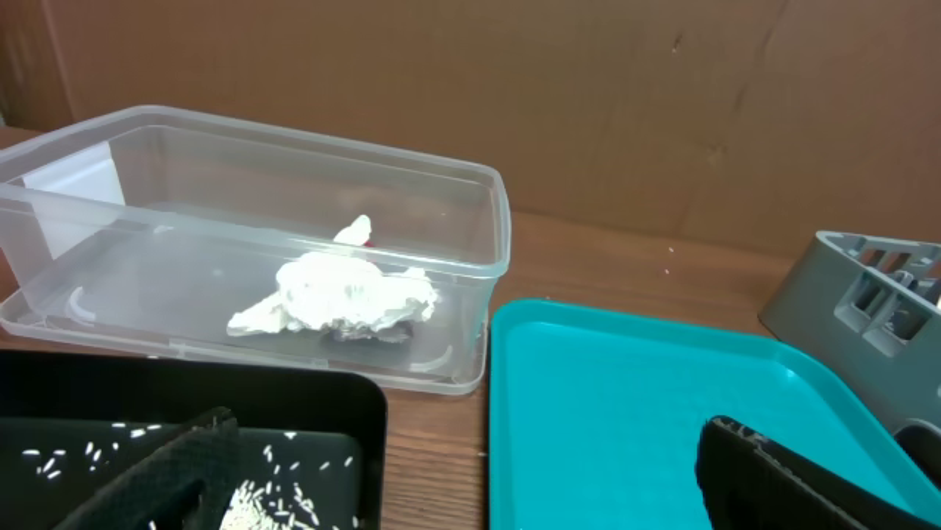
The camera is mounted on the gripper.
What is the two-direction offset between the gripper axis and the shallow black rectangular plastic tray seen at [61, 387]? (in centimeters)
21.4 cm to the left; 9.3 cm down
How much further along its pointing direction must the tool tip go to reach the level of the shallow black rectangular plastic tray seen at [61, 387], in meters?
0.122 m
